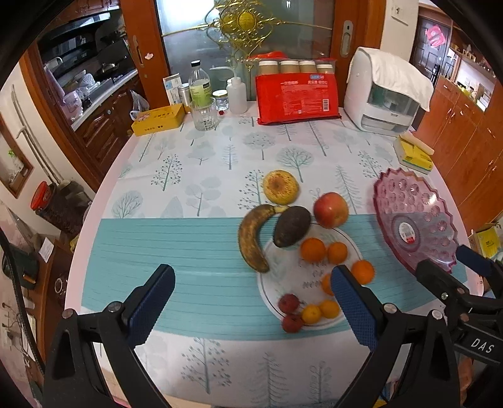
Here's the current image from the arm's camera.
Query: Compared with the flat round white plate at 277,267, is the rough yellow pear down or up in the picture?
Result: up
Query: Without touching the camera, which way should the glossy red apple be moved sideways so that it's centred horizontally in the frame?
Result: left
